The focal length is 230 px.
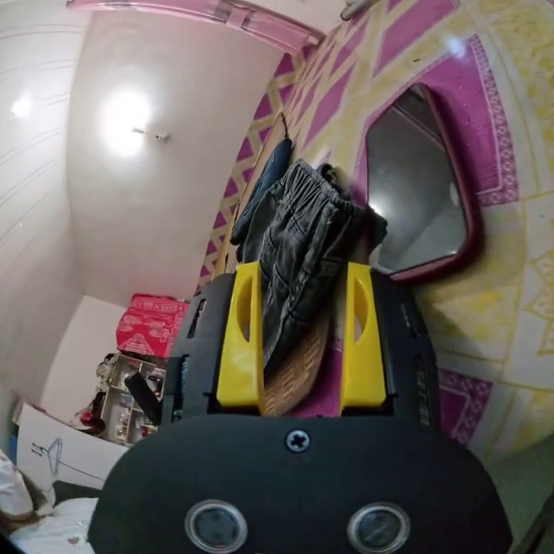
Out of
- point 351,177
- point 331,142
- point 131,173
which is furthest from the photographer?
point 131,173

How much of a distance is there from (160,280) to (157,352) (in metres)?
1.001

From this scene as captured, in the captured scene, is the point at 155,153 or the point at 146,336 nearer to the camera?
the point at 155,153

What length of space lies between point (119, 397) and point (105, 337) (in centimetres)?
100.9

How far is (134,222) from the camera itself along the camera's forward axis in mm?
2438

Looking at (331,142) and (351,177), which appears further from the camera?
(331,142)

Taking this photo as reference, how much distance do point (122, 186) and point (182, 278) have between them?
1.445m

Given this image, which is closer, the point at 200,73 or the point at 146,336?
the point at 200,73

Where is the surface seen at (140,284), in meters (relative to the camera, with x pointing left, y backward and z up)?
(2.083, -3.170, -0.133)

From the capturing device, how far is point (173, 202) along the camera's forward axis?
2.275 metres

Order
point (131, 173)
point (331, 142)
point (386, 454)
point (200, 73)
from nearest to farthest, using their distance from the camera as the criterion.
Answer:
point (386, 454) → point (331, 142) → point (200, 73) → point (131, 173)

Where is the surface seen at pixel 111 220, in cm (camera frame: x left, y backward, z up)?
(206.9, -240.2, 65.4)

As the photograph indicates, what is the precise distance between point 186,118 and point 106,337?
3.376 m

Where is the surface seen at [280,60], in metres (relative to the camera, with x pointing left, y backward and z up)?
(0.033, -1.309, 1.700)

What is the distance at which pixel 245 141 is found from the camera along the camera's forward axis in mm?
1826

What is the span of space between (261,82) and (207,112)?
0.524 meters

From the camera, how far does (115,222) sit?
2.422 m

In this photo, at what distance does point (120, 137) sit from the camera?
1734 mm

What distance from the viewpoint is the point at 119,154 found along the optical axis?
73.07 inches

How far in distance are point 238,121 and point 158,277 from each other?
2.333 m

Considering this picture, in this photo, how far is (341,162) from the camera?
317 mm

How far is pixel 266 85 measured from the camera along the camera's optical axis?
147.0 centimetres

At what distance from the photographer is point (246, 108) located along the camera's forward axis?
1.618 m
